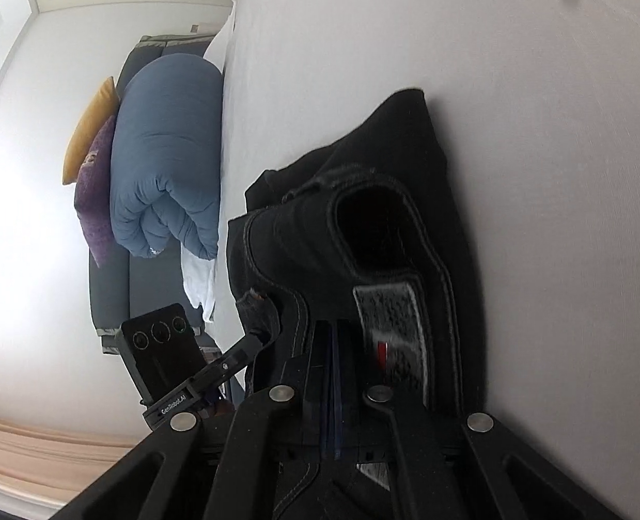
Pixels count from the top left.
Along the viewing direction, how far away is pixel <517, 344>?
It's roughly 7.8 cm from the lens.
From this vantage point, how far off is the white bed seen at <577, 174>?
I'd say 5.6 cm.
How much greater is the camera distance to pixel <195, 40> than to the woven label seen at <396, 329>?
Just about 181.5 cm.
How far back from the lens is pixel <526, 299>?
I'd say 7.4 cm.
So is pixel <169, 280> further from the camera than 300 cm, would you say? Yes or no?
no
Taking depth into account, what's the distance between the white bed seen at <577, 174> and pixel <169, 280>?
Approximately 190.8 cm.
